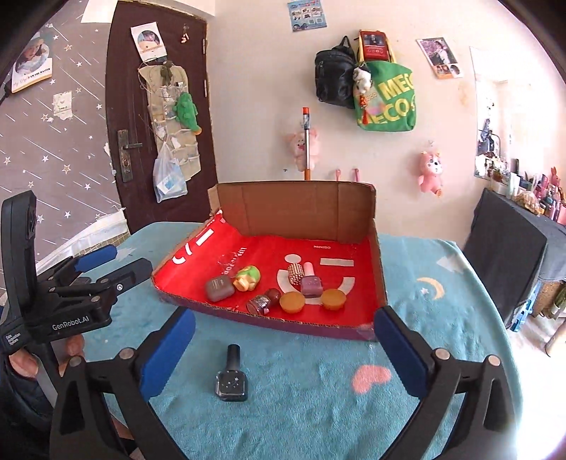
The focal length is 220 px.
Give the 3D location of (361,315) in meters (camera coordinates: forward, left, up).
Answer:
(0.288, -0.112, -0.101)

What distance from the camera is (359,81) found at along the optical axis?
0.741 m

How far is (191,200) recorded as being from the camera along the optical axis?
1288 millimetres

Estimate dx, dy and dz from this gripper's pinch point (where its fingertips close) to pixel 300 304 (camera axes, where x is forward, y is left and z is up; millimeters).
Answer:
(175, -23, -48)

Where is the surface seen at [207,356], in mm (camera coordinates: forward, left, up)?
(251, 103, -148)

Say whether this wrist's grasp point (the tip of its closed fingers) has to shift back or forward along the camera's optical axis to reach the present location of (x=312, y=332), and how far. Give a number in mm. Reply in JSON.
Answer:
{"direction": "forward", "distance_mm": 134}

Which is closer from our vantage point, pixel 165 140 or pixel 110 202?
pixel 110 202

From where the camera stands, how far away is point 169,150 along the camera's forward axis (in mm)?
974

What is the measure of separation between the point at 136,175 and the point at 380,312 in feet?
3.803

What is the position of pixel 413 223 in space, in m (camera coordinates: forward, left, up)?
(1.192, -0.818, 0.141)

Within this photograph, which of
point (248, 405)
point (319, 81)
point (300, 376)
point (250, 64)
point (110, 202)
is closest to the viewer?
point (248, 405)

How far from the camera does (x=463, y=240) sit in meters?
1.094

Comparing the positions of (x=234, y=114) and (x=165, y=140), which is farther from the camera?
(x=234, y=114)

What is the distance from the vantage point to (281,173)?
1.348m

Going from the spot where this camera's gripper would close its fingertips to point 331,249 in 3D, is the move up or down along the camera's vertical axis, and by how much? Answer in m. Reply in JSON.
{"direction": "up", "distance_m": 0.028}

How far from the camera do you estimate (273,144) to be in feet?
4.143

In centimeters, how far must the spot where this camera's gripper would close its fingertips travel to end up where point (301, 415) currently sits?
15.4

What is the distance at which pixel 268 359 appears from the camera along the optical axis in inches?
9.76

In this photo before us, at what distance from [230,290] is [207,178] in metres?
1.282

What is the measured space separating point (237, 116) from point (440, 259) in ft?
4.558

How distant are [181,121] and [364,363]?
1325 mm

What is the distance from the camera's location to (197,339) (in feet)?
0.905

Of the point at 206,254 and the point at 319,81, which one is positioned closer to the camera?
the point at 206,254

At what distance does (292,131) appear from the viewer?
1.183 meters

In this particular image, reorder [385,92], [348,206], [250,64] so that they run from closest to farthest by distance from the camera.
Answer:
[348,206] < [385,92] < [250,64]

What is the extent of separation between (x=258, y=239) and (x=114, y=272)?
1.267ft

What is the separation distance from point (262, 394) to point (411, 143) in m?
1.299
